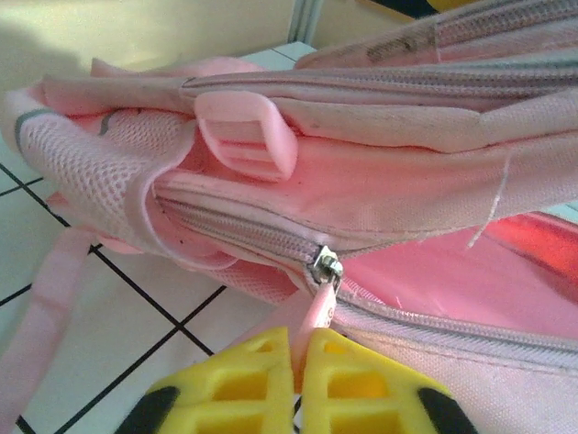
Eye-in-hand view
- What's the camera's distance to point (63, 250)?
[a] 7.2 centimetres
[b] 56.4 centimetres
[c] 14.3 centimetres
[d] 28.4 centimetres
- d
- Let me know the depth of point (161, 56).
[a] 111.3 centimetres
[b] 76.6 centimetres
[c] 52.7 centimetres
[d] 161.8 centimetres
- c
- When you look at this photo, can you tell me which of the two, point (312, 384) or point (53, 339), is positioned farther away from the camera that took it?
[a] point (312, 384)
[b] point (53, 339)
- b
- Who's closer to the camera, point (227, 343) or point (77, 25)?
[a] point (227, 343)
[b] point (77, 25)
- a
